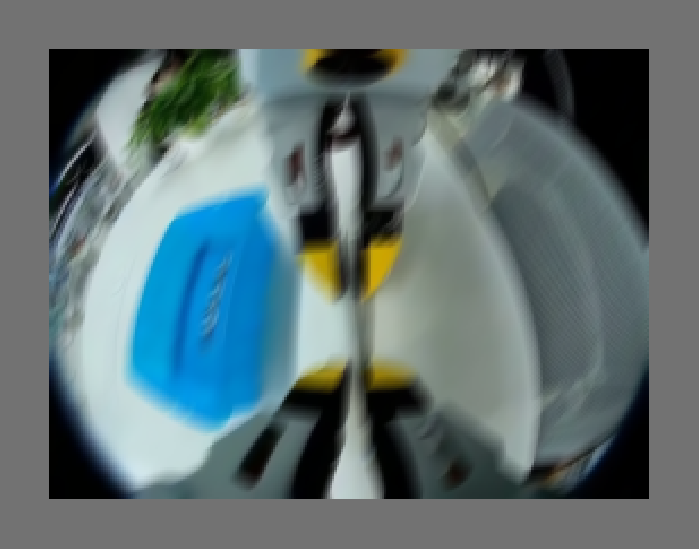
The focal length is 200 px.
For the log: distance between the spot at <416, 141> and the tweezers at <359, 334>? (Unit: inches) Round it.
Around 5 in.
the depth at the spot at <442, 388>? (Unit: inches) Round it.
Around 4 in.
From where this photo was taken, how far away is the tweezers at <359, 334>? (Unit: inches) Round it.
Around 5 in.
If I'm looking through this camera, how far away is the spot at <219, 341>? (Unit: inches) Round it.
Around 3 in.
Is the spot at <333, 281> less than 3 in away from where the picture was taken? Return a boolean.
False
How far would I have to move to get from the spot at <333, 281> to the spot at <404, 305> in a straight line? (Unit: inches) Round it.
Around 2 in.
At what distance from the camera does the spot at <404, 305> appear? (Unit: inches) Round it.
Around 6 in.
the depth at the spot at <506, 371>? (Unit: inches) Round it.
Around 4 in.
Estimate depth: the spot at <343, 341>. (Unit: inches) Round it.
Around 5 in.
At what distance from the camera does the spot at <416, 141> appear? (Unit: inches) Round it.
Around 3 in.
